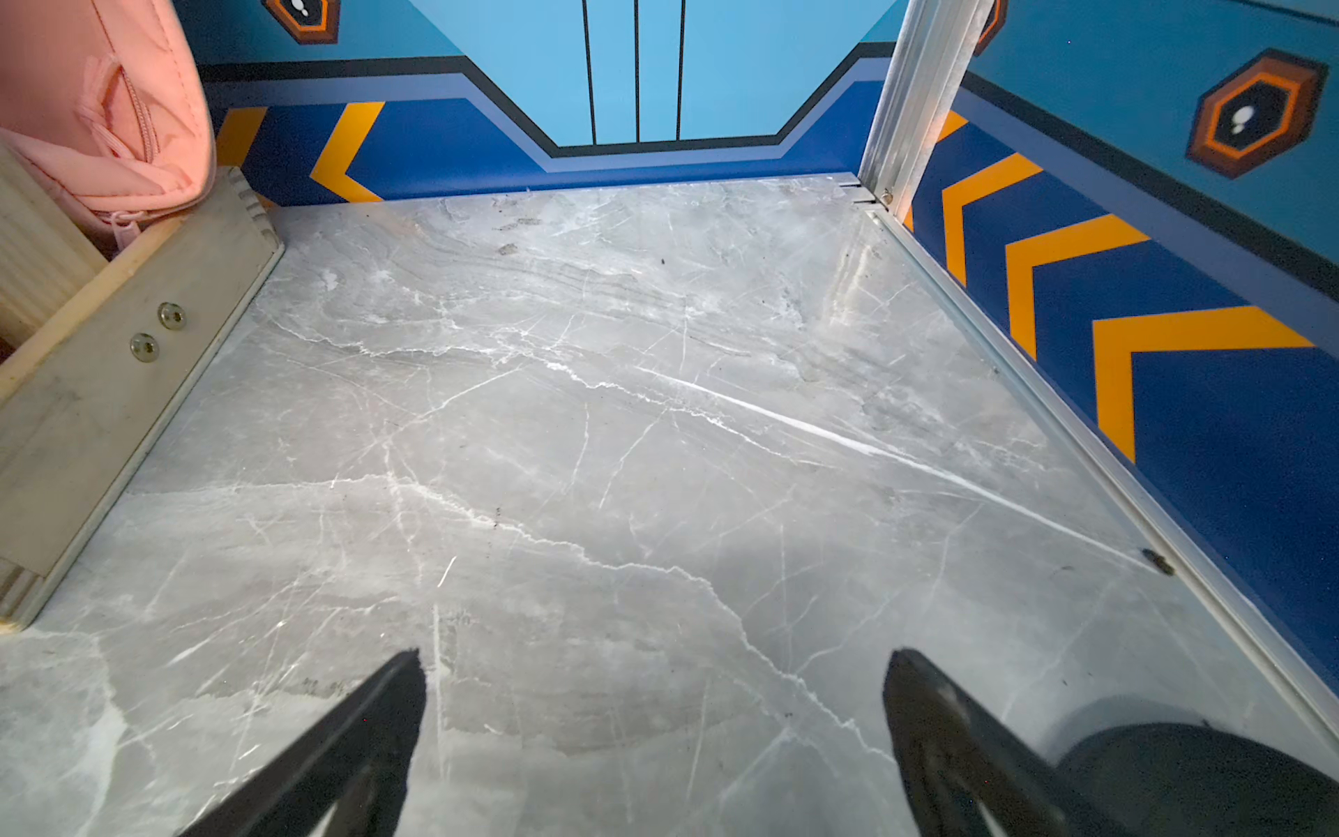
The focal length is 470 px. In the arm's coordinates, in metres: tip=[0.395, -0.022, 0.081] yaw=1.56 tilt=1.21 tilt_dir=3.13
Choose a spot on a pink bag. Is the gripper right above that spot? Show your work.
Pink bag: pixel (104, 114)
Where the gripper would land: (654, 747)
Offset right in the picture: about -0.278 m
Offset up in the picture: about 0.230 m
Picture right, in the arm's axes = (cos(yaw), sin(yaw)) = (cos(1.56), sin(1.56)) = (0.011, 1.000)
Picture up, in the arm's axes = (-sin(yaw), cos(yaw)) = (-1.000, 0.011)
Move = offset right * picture right + offset up * picture up = -0.278 * (0.011, 1.000) + 0.230 * (-1.000, 0.011) = (-0.233, -0.275) m
Target = tip + move = (0.395, -0.022) + (-0.233, -0.275) = (0.162, -0.297) m
Length of the move = sqrt((-0.233)^2 + (-0.275)^2) = 0.360 m
Lined up (within 0.02 m)? 0.360 >= 0.02, so no
